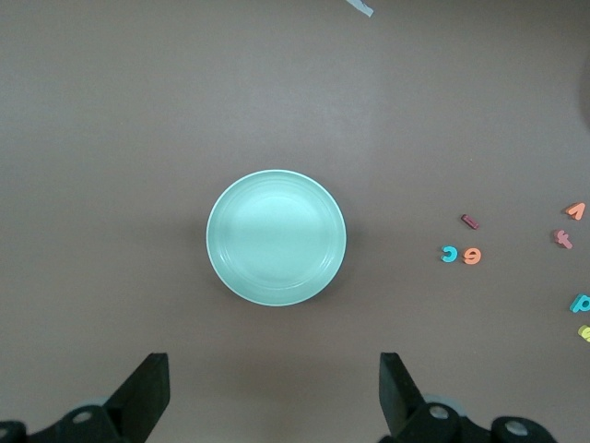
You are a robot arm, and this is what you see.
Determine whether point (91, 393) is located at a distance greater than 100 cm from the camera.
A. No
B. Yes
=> A
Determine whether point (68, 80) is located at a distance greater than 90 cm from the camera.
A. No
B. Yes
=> A
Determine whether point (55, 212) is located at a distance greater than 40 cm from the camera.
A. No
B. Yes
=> B
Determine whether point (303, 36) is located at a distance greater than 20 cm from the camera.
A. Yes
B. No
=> A
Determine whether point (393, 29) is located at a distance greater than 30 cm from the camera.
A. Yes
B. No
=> A
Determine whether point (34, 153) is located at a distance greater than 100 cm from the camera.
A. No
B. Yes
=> A
